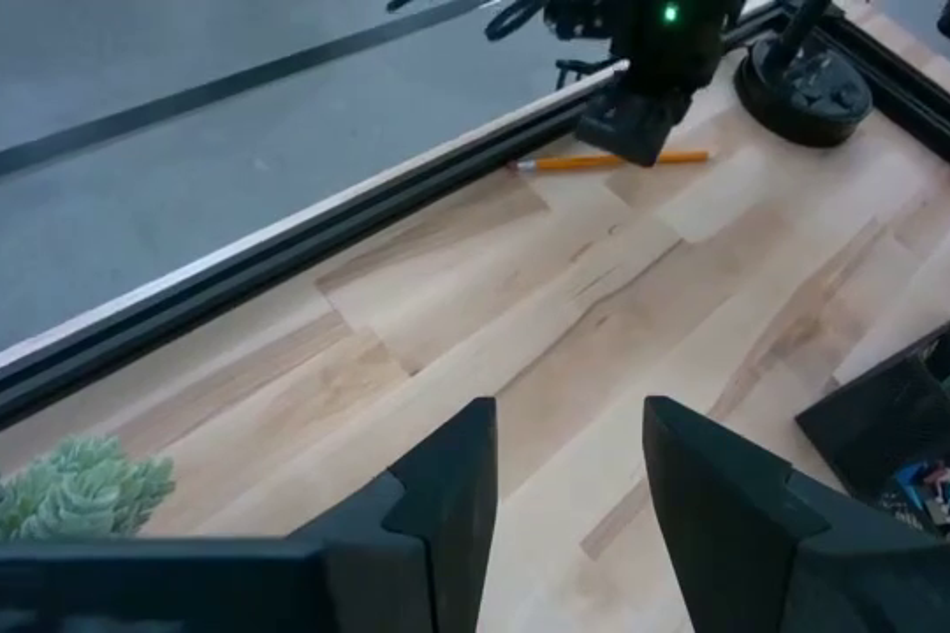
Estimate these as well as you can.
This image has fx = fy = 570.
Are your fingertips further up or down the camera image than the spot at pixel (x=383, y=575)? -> Up
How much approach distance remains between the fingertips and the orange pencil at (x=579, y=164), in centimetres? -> 36.9
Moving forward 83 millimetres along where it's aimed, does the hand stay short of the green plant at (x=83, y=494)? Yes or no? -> No
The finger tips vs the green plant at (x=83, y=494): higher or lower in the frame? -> Higher
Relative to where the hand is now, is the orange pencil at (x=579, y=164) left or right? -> right
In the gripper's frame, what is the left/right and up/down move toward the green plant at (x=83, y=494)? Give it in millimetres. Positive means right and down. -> [-137, 47]
